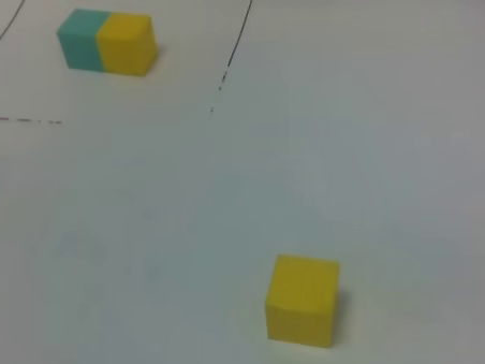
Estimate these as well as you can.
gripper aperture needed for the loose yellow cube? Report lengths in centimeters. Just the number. 4.1
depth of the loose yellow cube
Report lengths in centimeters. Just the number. 38.5
